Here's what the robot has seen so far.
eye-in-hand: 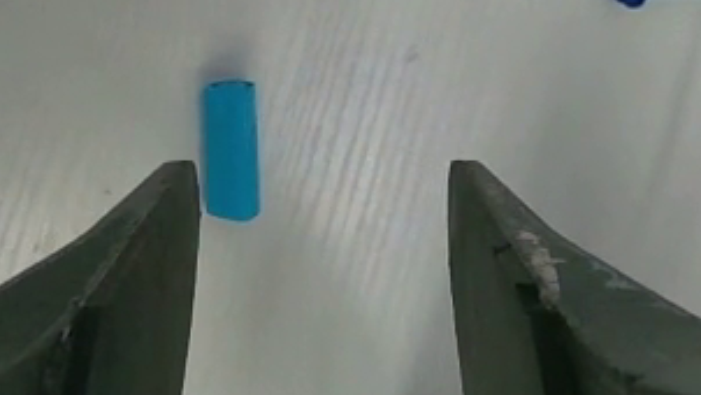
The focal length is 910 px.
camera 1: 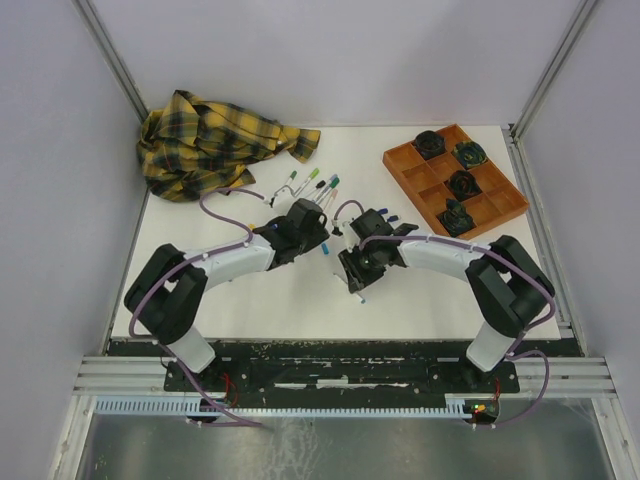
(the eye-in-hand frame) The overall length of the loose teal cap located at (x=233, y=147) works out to 3.1 cm.
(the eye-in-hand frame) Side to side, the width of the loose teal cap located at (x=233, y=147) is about 1.3 cm.
